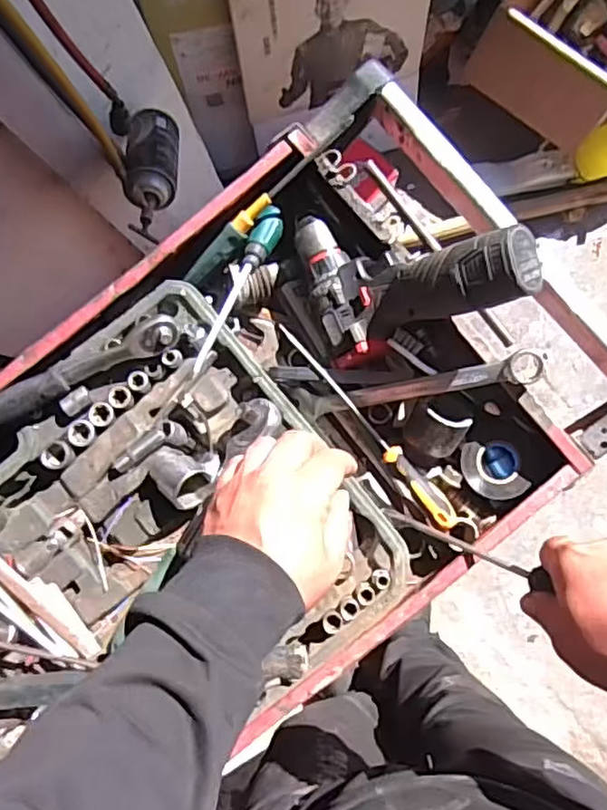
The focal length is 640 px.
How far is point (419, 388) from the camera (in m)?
0.551
